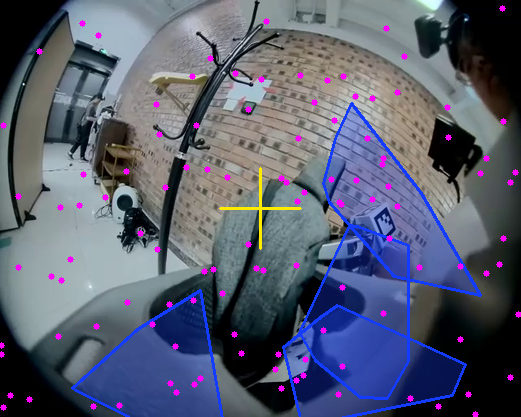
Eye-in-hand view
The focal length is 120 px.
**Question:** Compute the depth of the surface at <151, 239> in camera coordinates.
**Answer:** 1.003 m

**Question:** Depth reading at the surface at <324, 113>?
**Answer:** 0.590 m

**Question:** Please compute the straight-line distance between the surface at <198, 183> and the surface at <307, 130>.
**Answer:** 0.846 m

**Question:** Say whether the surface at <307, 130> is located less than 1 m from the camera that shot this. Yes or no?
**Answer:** Yes

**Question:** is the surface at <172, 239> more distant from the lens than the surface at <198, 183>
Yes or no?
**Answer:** Yes

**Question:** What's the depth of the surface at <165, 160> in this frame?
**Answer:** 0.967 m

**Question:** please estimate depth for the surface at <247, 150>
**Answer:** 0.743 m

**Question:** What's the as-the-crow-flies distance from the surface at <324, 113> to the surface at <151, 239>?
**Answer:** 1.812 m

